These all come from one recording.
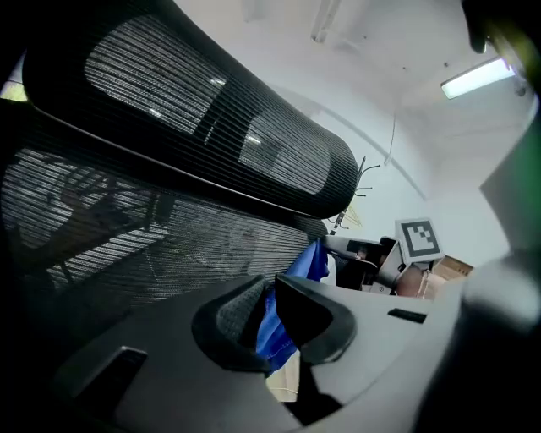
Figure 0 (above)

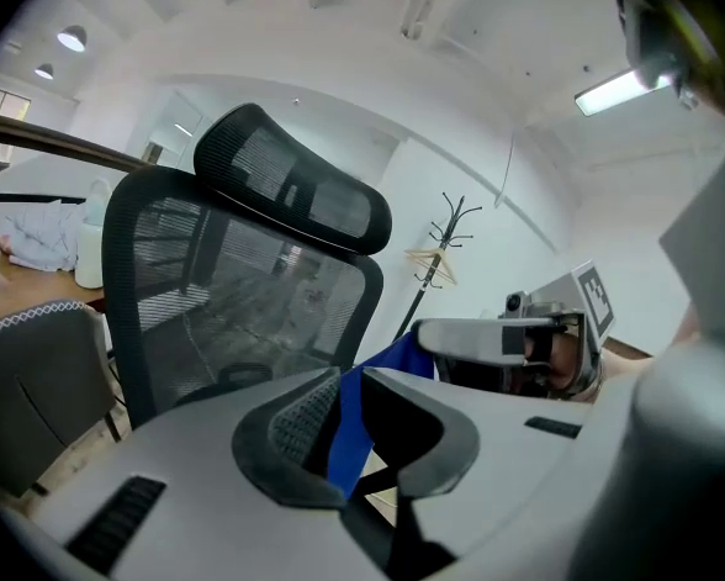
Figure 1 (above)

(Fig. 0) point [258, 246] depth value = 16.1 cm
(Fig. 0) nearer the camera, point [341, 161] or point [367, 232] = point [341, 161]
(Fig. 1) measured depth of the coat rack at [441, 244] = 129.9 cm
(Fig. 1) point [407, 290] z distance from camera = 158.0 cm
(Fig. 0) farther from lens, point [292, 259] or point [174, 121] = point [292, 259]
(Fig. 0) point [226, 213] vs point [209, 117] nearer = point [209, 117]
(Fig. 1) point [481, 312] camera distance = 173.6 cm
